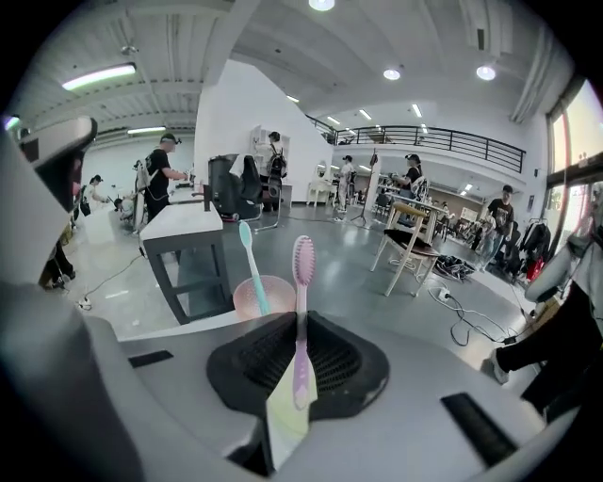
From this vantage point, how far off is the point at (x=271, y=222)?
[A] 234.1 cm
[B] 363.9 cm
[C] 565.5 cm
[A]
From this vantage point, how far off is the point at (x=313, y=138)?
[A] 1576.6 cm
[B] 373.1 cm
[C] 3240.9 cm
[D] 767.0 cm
[B]
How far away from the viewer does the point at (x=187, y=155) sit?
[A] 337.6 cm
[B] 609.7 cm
[A]
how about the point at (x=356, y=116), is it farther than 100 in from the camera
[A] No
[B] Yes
[B]
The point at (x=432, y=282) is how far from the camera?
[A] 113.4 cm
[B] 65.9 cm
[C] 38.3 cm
[A]
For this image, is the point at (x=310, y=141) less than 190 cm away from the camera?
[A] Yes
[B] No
[B]
